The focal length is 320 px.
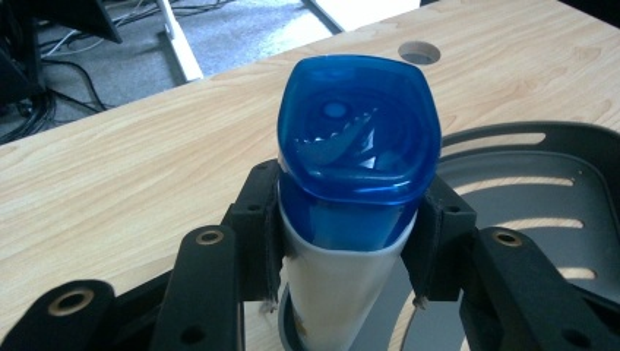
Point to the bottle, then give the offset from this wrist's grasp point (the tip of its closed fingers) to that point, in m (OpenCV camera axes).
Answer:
[344, 220], offset (-0.002, 0.003, -0.041)

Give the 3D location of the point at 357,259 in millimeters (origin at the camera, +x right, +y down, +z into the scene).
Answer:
(12, 21, 81)

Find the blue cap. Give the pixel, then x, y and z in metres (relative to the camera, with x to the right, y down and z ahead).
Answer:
[358, 132], at (0.011, -0.010, 0.074)

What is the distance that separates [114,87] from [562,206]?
1.512m

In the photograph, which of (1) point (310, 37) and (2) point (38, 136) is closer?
(2) point (38, 136)

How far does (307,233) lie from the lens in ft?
0.257

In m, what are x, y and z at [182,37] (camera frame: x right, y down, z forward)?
(-0.584, -0.632, 1.437)

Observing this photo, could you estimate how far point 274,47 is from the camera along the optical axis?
1423 millimetres

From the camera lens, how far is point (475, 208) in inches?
9.90

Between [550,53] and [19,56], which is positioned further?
[19,56]

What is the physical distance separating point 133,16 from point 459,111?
1.805 meters

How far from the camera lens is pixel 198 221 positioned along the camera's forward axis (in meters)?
0.254

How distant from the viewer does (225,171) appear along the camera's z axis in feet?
0.925

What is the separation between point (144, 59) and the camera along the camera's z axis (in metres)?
1.411

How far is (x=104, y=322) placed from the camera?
5.3 cm

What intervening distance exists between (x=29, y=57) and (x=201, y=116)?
1.419 metres

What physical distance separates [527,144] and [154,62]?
1506 mm

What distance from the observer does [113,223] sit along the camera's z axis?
0.254 metres

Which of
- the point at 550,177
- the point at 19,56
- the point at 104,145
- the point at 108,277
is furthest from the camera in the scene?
the point at 19,56
